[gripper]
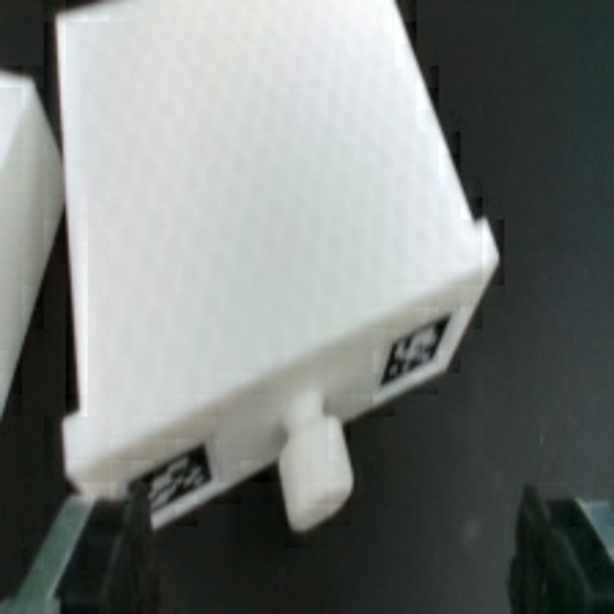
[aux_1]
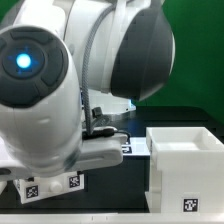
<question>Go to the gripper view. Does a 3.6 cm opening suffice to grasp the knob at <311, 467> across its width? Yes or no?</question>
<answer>Yes</answer>
